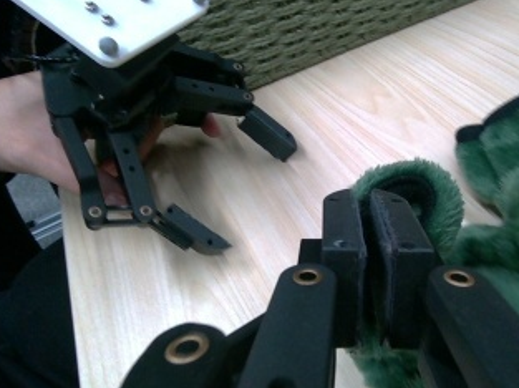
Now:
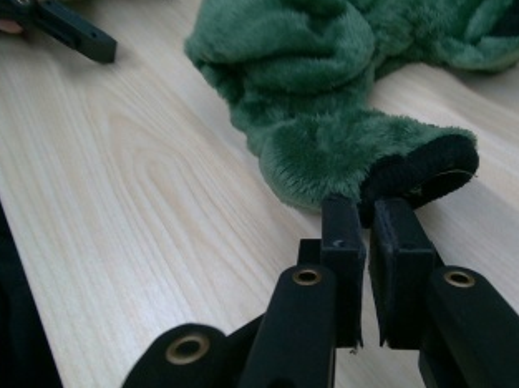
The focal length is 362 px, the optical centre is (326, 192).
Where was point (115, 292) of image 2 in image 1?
out of view
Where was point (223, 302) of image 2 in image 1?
out of view
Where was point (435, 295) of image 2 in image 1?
on the gripper
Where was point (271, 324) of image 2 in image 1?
on the gripper
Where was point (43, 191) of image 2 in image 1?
out of view
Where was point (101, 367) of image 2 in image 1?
out of view
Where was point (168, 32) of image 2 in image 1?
[282, 218]
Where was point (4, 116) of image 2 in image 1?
[102, 312]
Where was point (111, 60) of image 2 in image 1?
[221, 254]
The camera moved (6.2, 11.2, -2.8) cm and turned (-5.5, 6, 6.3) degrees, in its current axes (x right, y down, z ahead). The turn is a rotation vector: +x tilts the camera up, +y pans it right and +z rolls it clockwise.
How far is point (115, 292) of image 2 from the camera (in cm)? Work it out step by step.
In image 1: out of view, so can't triangulate
Estimated depth ≈ 15.2 cm
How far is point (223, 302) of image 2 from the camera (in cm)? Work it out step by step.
In image 1: out of view, so can't triangulate
Estimated depth ≈ 14.4 cm
